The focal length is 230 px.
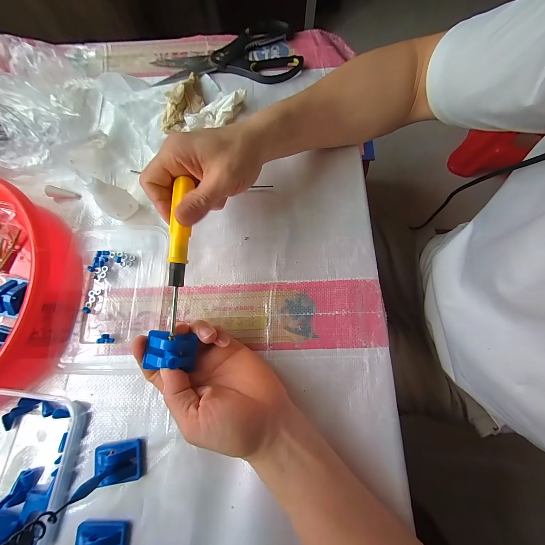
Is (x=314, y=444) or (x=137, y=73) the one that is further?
(x=137, y=73)

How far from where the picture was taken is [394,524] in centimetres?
19.3

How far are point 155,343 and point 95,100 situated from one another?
384mm

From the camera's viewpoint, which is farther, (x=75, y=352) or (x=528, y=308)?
(x=75, y=352)

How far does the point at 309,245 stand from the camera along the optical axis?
0.282 metres

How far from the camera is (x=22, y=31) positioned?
0.786 meters

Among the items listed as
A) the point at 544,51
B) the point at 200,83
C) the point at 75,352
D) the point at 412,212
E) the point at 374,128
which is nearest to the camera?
the point at 544,51

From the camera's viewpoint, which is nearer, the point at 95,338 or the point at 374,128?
the point at 95,338

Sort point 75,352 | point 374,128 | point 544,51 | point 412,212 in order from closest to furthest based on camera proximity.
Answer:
point 544,51
point 75,352
point 374,128
point 412,212

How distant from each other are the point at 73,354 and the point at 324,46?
0.541 m

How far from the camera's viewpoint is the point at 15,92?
1.062ft

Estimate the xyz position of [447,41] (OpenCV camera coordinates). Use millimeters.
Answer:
(181, -240, 243)

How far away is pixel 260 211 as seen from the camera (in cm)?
29.4

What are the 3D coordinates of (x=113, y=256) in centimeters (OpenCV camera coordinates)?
(-18.9, -1.9, 27.9)

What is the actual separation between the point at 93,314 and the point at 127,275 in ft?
0.178

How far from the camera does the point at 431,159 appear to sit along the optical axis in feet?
4.195

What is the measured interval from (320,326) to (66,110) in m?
0.438

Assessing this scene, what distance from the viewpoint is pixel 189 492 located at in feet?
0.736

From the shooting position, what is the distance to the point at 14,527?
0.702 feet

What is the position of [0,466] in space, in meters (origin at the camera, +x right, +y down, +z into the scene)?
(-0.283, 0.201, 0.243)

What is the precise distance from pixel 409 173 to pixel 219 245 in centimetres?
147.5

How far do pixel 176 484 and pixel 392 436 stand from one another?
21.5cm

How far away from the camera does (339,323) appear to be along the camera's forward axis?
0.842ft
